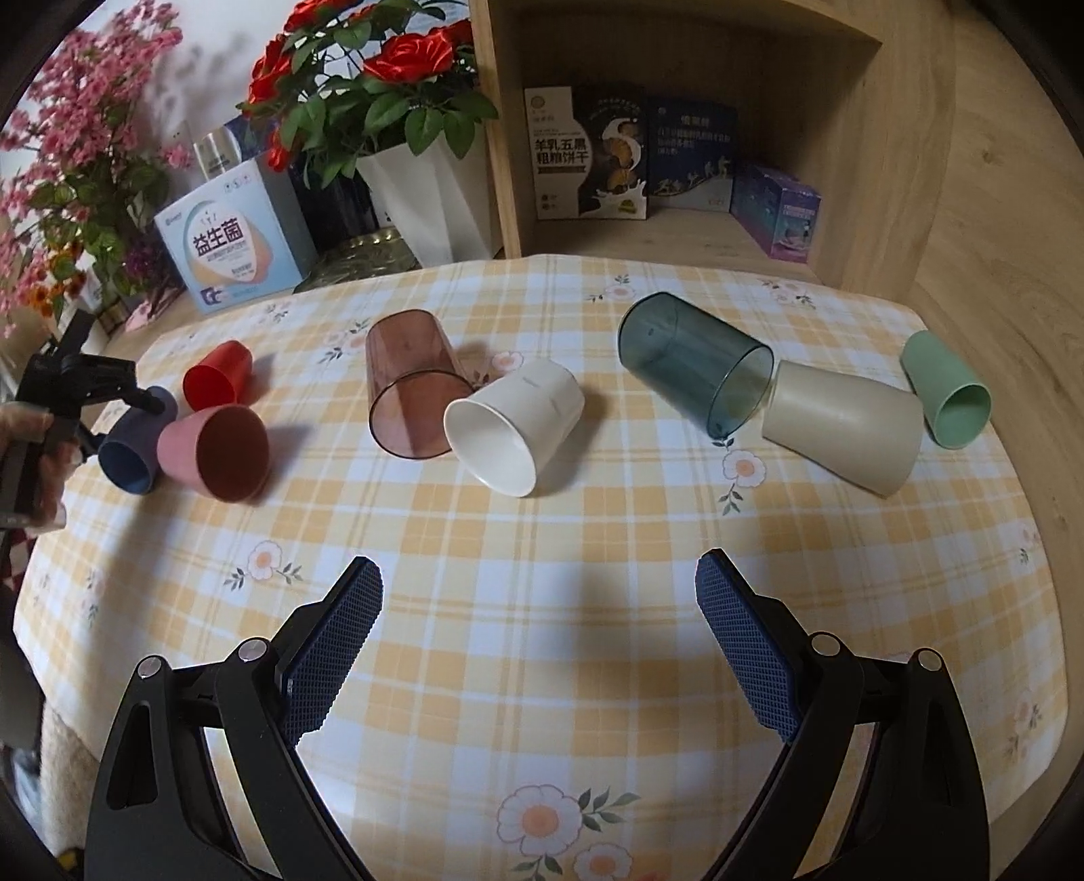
> If your gaze crosses the photo side to side and lands on the white cup at column 487, row 438 later than the pink cup at column 216, row 451, which edge is it heading toward, left or right?
1: left
2: right
2
> Which direction should a lid resting on the white cup at column 487, row 438 be shifted in the image to cover the red cup at column 216, row 380 instead, right or left?
1: left
2: right
1
> If the translucent brown cup at column 415, row 374 were pushed toward the left edge of the photo, would it get horizontally farther from the red cup at column 216, row 380?
1: yes
2: no
2
> Starting your eye at the translucent brown cup at column 415, row 374 in the image and moving it to the pink cup at column 216, row 451, does your gaze move left or right?
1: right
2: left
2
